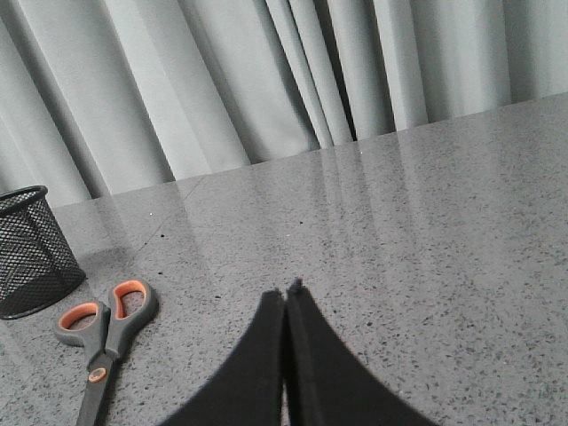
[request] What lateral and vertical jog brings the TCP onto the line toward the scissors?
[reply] That's 128 mm left and 129 mm down.
